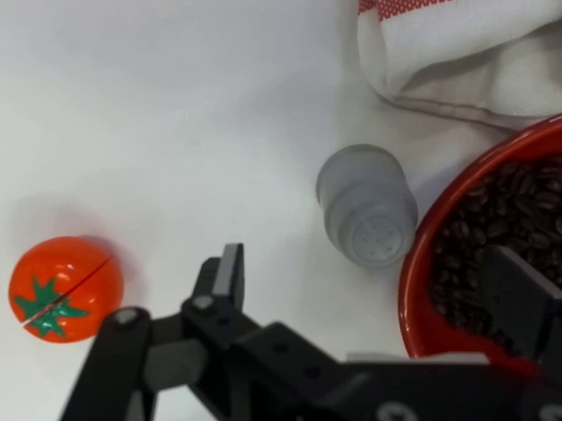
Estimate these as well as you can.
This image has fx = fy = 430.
the point at (x=339, y=180) depth (from camera): 8 inches
the point at (x=494, y=59) depth value: 7 inches
sensor-to-point at (x=173, y=256) distance: 10 inches
the point at (x=92, y=172) depth from viewpoint: 10 inches
depth at the point at (x=369, y=33): 7 inches
the point at (x=14, y=254) depth (from camera): 10 inches
depth at the point at (x=160, y=313): 11 inches
dist the point at (x=14, y=254) to the point at (x=173, y=256): 4 inches
